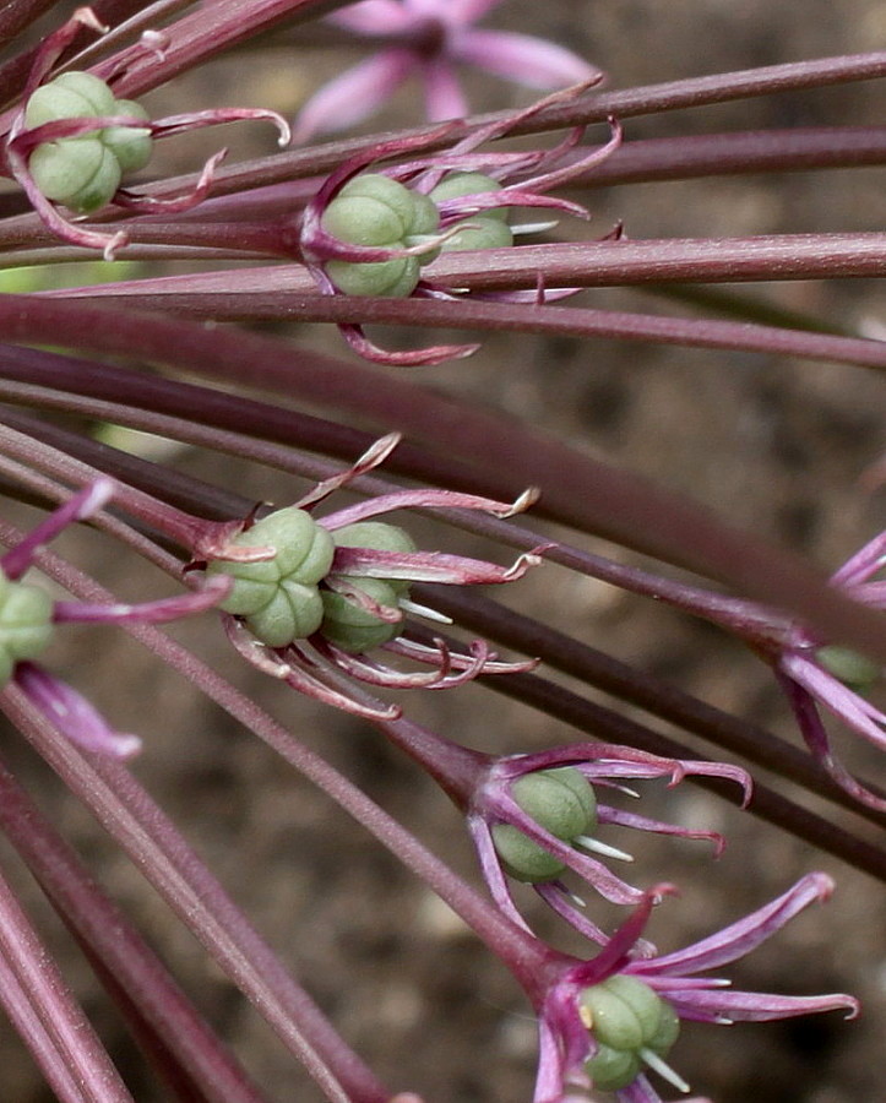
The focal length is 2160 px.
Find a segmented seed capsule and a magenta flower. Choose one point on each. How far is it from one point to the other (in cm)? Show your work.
Segmented seed capsule: at (86, 152), depth ≈ 8.4 cm
Magenta flower: at (348, 591), depth ≈ 8.6 cm
Gap across the image ≈ 2.0 cm
Depth gap = 8.6 − 8.4 = 0.2 cm
Straight-line distance = √(gap across the image² + depth gap²) = √(2.0² + 0.2²) = 2.0 cm
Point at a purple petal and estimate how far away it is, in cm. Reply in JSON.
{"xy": [742, 932], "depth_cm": 8.9}
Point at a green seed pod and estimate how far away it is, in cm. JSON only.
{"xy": [280, 577], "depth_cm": 8.3}
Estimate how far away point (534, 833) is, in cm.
8.9
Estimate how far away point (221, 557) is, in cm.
8.3
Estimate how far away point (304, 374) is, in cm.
7.0
